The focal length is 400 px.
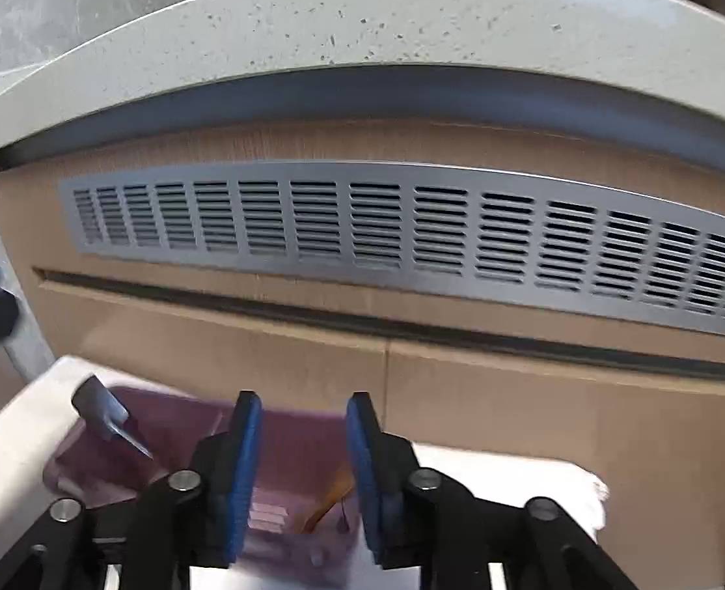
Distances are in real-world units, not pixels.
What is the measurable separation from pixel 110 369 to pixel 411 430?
349 mm

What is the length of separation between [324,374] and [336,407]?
3.9 cm

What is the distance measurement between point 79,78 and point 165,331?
0.797ft

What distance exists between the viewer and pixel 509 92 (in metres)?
0.176

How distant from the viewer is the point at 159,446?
0.831ft

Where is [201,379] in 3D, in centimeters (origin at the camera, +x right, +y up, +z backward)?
(-15.8, -8.5, -36.9)

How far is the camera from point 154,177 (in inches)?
10.10

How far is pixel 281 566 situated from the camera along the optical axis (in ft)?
0.634

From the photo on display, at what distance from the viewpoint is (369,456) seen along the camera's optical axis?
97 mm

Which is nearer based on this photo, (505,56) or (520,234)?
(505,56)

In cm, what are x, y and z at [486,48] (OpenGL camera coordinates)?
(5.9, 10.7, -14.7)

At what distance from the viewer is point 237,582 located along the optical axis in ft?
0.702

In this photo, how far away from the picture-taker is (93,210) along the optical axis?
0.291m

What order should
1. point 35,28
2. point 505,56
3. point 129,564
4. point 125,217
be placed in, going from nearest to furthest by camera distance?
1. point 129,564
2. point 505,56
3. point 125,217
4. point 35,28

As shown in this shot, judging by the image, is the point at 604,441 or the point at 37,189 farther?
the point at 37,189

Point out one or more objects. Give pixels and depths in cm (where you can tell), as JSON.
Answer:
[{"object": "dark metal utensil", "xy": [105, 409], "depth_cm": 21.8}, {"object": "wooden spoon", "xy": [328, 497]}]

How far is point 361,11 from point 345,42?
1.8 cm

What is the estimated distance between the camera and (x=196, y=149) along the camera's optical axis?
23.7 centimetres
